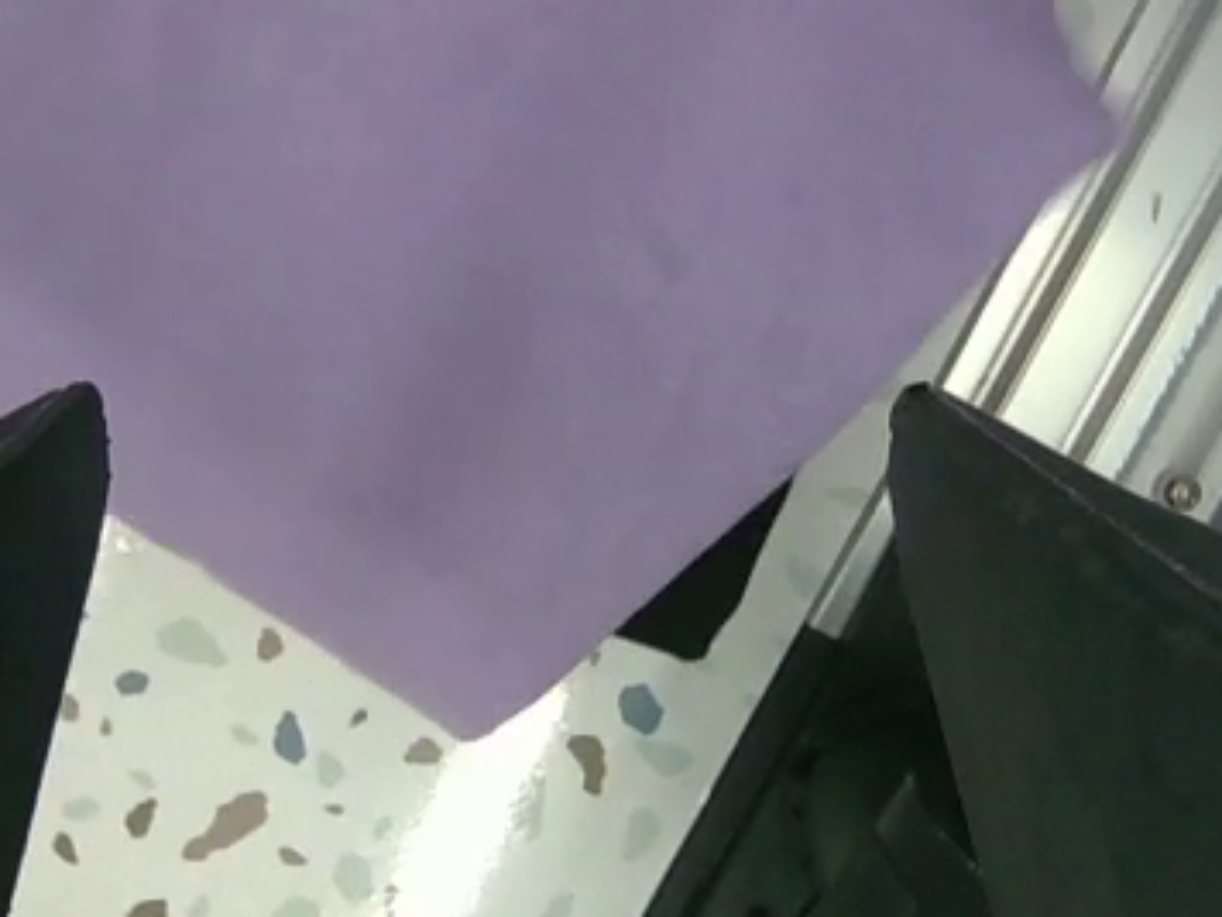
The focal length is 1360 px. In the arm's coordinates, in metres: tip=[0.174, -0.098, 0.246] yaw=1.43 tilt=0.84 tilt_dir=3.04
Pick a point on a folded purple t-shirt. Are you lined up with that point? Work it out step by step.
Folded purple t-shirt: pixel (406, 70)
Where the gripper would land if lowered straight down: (524, 315)
Error right in the image ≈ -0.026 m
Error up in the image ≈ 0.054 m
Image right, in the arm's axes = (cos(yaw), sin(yaw)) = (cos(1.43), sin(1.43)) = (0.140, 0.990)
Image up, in the arm's axes = (-sin(yaw), cos(yaw)) = (-0.990, 0.140)
Move = error right × image right + error up × image up = -0.026 × (0.140, 0.990) + 0.054 × (-0.990, 0.140) = (-0.057, -0.018) m
New position = tip + move = (0.174, -0.098) + (-0.057, -0.018) = (0.117, -0.116) m
Distance to move = √((-0.057)² + (-0.018)²) = 0.060 m
Lined up (within 0.02 m)? 0.060 ≥ 0.02, so no
